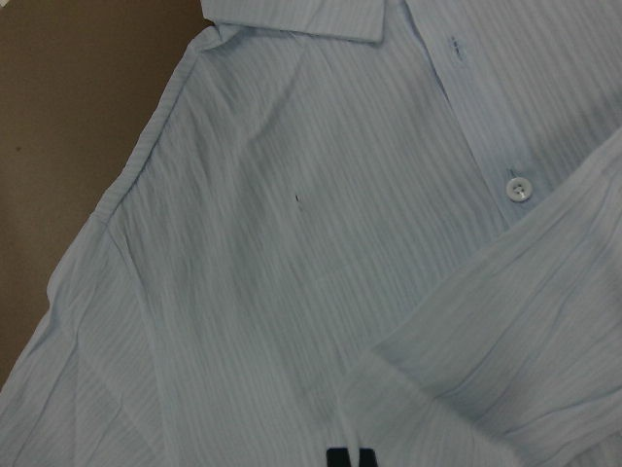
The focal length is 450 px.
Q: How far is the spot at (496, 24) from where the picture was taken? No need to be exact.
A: roughly 9 inches
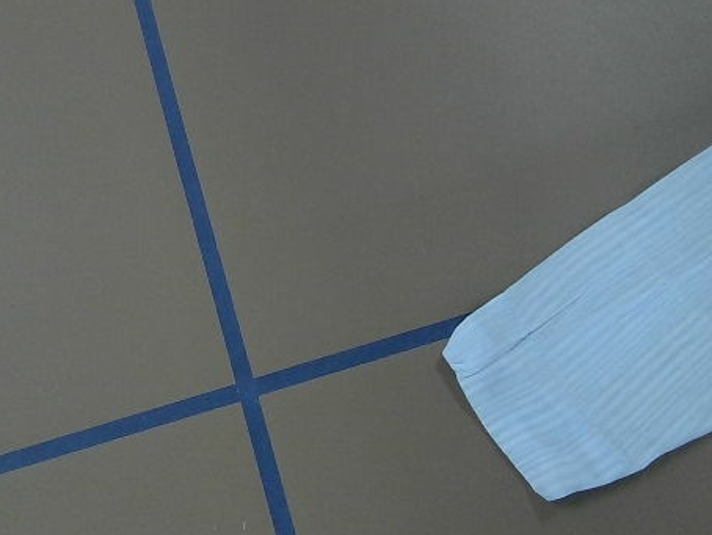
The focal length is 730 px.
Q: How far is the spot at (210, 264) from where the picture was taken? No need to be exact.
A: roughly 16 inches
